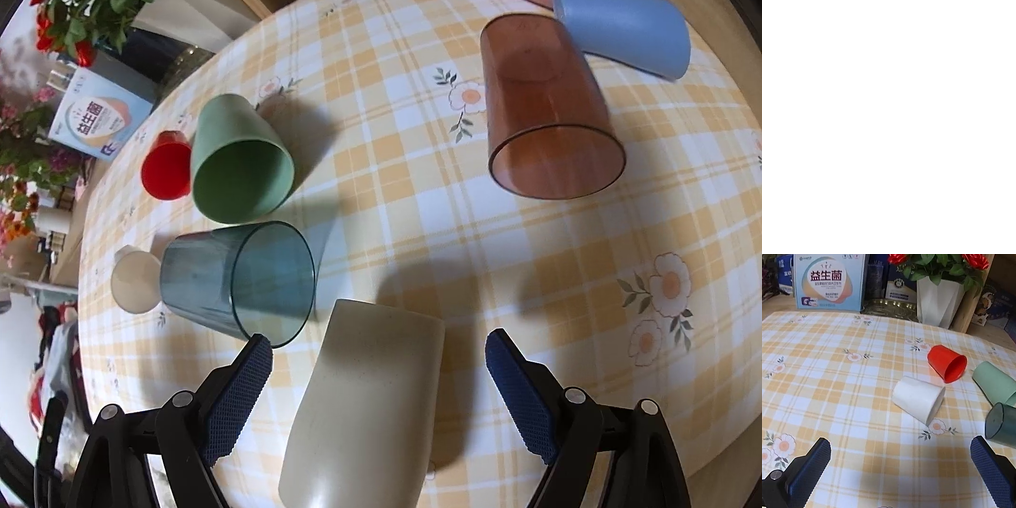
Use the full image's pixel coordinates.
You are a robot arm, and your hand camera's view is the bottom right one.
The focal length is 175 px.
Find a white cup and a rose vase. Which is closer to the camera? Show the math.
White cup: pixel (918, 398), depth ≈ 24.1 cm
Rose vase: pixel (937, 299), depth ≈ 46.6 cm
Depths: 24.1 < 46.6
Closer to the camera: white cup
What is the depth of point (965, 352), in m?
0.46
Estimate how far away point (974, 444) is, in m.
0.11
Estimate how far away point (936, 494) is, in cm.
19.8
